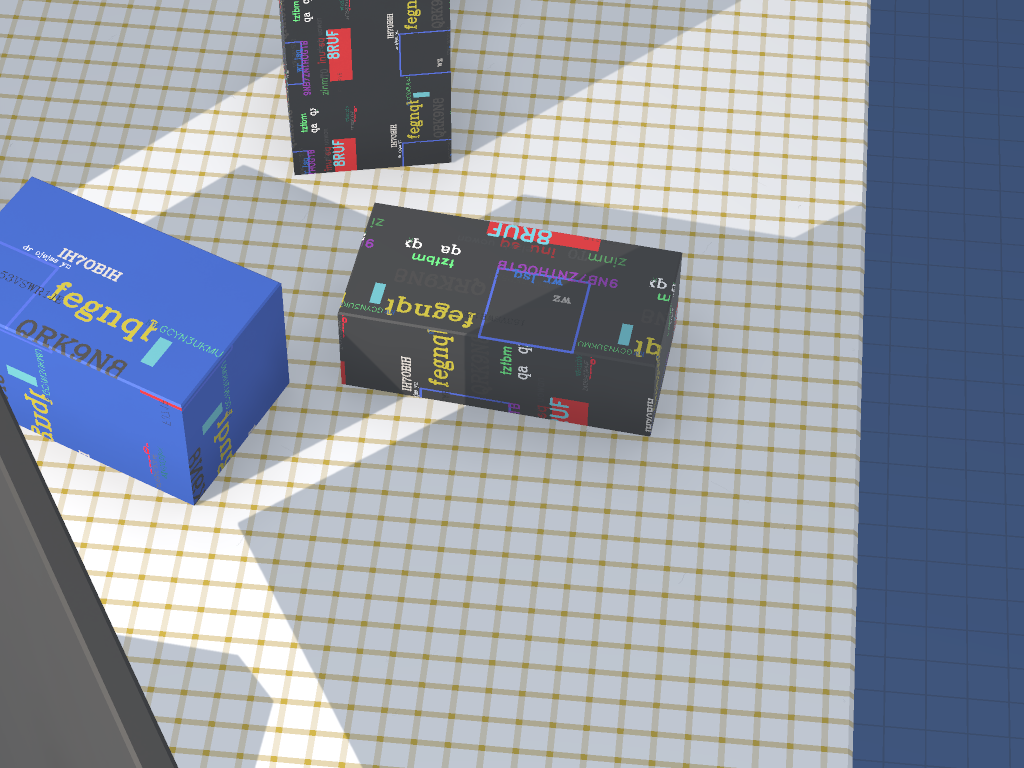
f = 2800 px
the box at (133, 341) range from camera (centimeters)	112.5
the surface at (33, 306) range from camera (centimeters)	113.6
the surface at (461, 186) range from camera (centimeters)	127.1
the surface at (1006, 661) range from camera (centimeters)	191.6
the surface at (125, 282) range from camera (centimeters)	114.5
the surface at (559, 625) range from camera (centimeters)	111.9
